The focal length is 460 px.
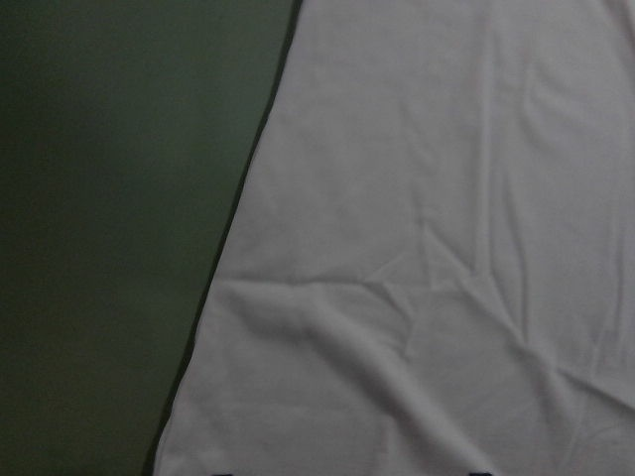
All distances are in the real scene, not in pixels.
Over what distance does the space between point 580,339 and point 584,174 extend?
0.11m

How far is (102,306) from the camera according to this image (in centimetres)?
22.0

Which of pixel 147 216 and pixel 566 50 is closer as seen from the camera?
pixel 147 216

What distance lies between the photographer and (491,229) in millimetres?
288

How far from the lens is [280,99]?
0.25 meters

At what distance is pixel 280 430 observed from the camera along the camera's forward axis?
0.25 m

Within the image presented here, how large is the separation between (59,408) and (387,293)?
0.575 ft

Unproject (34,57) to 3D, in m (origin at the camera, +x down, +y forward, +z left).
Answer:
(-0.085, 0.212, 0.131)

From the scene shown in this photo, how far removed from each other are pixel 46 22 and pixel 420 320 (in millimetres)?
246

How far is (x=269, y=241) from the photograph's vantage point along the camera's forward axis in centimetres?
24.5

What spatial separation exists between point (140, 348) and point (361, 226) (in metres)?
0.13

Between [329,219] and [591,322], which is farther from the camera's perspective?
[591,322]

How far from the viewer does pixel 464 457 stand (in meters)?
0.28

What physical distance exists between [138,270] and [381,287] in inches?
5.15

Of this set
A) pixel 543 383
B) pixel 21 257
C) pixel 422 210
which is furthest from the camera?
pixel 543 383

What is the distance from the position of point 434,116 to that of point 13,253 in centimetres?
23.2

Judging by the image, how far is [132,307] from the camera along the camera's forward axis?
8.81 inches

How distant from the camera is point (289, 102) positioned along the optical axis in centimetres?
24.8

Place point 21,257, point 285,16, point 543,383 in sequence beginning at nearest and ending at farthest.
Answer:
point 21,257 < point 285,16 < point 543,383

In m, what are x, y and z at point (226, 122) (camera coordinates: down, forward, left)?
(-0.061, 0.238, 0.047)

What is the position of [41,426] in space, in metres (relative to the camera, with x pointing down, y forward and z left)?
(0.086, 0.212, 0.128)

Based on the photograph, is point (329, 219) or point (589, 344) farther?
point (589, 344)

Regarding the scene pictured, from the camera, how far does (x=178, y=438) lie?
23.0cm
